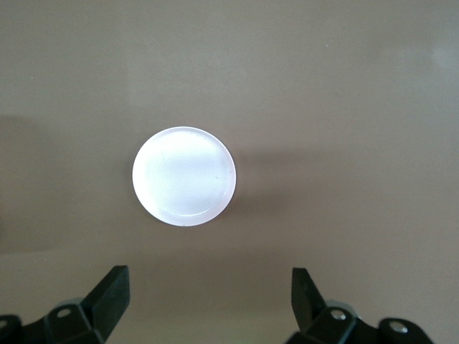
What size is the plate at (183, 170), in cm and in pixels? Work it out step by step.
Actual span ~ 18.5 cm
Edge pixels: (133, 176), (235, 176)
Span in the image = 235 - 133 = 102 px
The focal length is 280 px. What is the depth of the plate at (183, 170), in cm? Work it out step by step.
Distance from the camera = focal length * actual span / span in the image = 280 * 18.5 / 102 = 50.8 cm
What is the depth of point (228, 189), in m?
0.52
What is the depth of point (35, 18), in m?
0.45
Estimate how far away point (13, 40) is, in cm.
45.2
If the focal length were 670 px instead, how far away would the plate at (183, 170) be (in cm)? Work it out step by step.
Distance from the camera = focal length * actual span / span in the image = 670 * 18.5 / 102 = 121.5 cm
